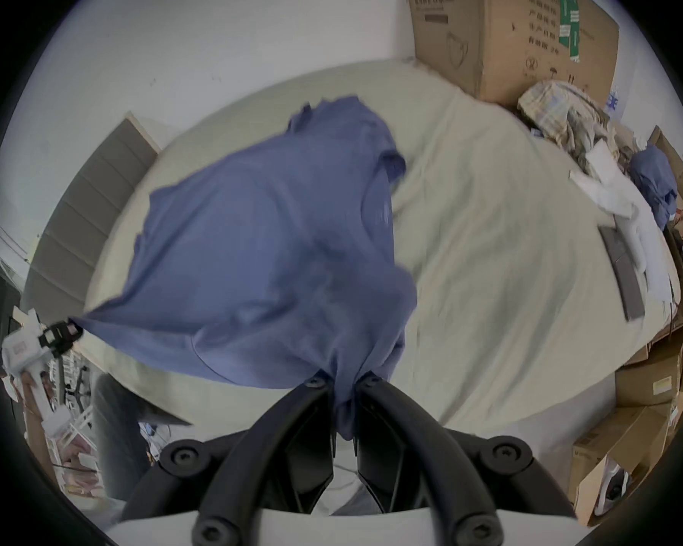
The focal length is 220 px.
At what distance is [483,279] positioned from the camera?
0.635 feet

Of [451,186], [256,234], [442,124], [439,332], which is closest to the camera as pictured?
[439,332]

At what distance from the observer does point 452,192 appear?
24.4cm

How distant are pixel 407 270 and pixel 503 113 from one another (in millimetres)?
482

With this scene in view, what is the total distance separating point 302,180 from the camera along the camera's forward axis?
0.299 meters

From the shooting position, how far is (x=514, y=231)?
0.672 feet

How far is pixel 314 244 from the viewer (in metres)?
0.254

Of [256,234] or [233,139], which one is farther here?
[233,139]

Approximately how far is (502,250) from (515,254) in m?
0.018

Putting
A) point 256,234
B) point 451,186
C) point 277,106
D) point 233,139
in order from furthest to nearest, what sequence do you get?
point 277,106 → point 233,139 → point 256,234 → point 451,186

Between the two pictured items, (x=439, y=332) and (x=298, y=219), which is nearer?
(x=439, y=332)

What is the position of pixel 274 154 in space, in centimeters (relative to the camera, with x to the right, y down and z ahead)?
(-12.3, -21.5, 34.6)

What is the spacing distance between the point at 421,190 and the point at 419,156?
74mm

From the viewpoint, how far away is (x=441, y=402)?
15.6 centimetres

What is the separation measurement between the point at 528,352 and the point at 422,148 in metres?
0.313

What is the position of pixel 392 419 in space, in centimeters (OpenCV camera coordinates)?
(1.7, 5.1, 6.2)

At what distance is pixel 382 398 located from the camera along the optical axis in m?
0.074

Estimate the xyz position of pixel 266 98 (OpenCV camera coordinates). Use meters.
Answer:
(-0.287, -0.655, 0.609)

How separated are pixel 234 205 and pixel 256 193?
0.047 metres

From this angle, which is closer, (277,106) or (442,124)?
(442,124)

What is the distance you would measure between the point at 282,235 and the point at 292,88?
698 mm

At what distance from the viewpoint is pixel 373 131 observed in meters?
0.313

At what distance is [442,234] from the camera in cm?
22.4
